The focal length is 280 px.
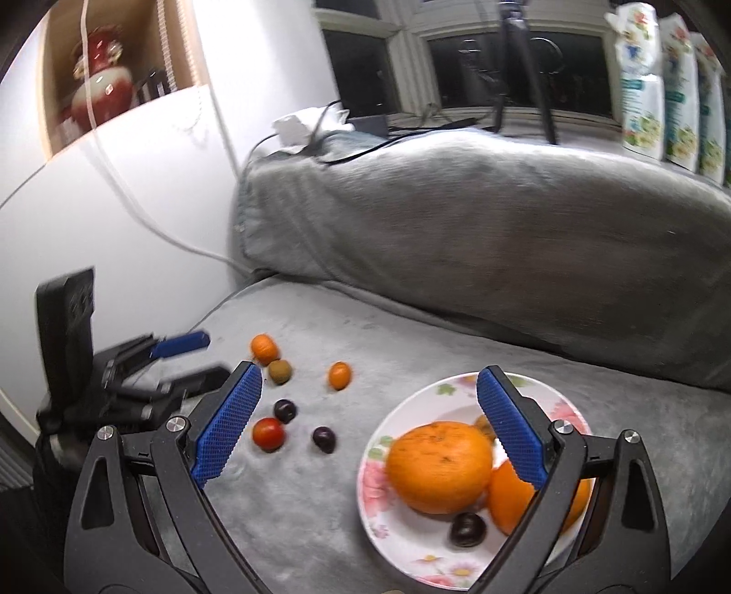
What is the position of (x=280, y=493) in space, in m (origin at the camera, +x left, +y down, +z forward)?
(0.075, 0.180, 0.190)

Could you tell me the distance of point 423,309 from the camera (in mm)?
344

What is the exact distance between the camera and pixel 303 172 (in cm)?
33.8

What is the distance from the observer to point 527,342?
10.23 inches

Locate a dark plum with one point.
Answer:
(468, 528)

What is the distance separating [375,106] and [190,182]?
747 millimetres

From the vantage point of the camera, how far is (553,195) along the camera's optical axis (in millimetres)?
170

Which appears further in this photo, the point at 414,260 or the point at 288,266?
the point at 288,266

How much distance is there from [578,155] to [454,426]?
8.79 inches

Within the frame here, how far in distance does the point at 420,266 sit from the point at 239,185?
14.76 inches

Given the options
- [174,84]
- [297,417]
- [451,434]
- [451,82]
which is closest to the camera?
[451,434]

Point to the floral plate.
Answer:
(410,561)

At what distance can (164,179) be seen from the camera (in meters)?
0.343

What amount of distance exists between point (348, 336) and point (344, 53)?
2.828 ft

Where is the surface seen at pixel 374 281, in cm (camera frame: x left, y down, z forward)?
(-1.1, -0.9, 37.3)

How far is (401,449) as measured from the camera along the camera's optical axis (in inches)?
6.34

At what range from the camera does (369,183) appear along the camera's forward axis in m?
0.270

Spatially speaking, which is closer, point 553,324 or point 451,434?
point 451,434

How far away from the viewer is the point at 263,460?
0.221m
